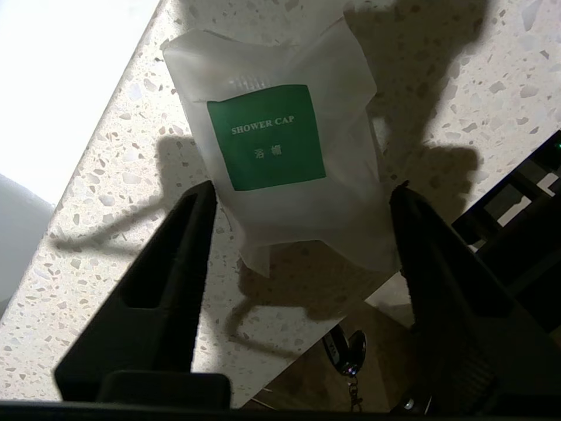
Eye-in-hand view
- camera depth of the counter @ (144, 192) (millimeters): 144
- nearest pick (pixel (229, 249), the shower cap packet @ (278, 158)): shower cap packet @ (278, 158)
- pixel (553, 85) observed depth (millimeters): 123
